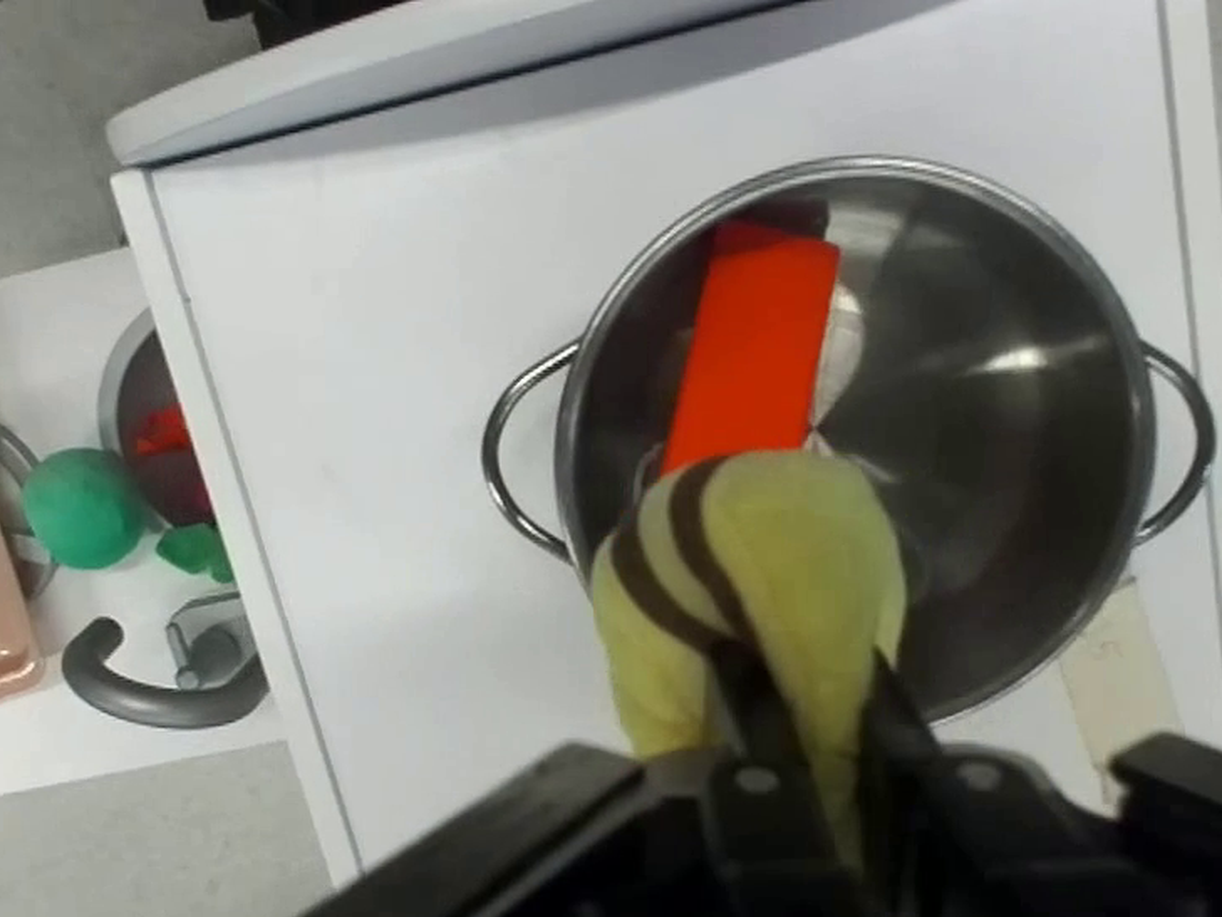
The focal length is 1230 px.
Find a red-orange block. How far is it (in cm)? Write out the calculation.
Position in the image: (758, 342)
Opposite edges: (689, 344), (816, 374)
Span in pixels = √((816 - 689)² + (374 - 344)²) = 130 px
True span ≈ 2.9 cm
Distance from the camera = focal length × true span / span in pixels = 1230 × 2.9 / 130 = 27.4 cm
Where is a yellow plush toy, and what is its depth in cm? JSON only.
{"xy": [807, 535], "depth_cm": 17.0}
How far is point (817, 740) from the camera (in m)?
0.151
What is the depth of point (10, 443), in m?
0.726
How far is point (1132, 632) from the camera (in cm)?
31.9
